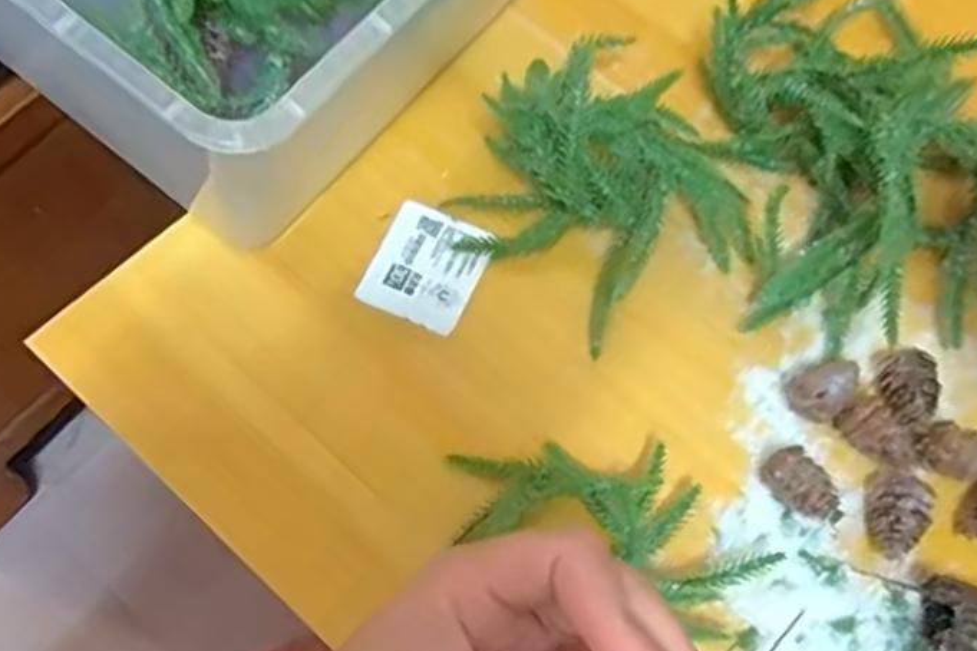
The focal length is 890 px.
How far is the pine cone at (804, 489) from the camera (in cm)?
37.0
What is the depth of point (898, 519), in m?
0.36
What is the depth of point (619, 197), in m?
0.39
